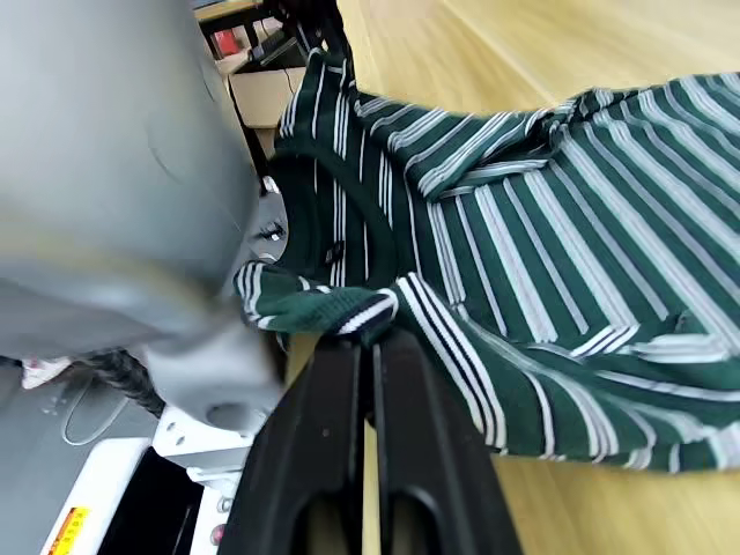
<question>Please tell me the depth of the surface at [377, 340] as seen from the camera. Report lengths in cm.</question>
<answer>Looks like 8.4 centimetres.</answer>
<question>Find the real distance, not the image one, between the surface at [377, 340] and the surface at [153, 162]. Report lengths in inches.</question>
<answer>Roughly 4.8 inches in a straight line.</answer>
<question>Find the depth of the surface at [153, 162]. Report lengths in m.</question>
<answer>0.140 metres from the camera.</answer>
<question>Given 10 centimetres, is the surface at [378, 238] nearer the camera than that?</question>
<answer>nope</answer>
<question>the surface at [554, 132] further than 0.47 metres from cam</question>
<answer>nope</answer>
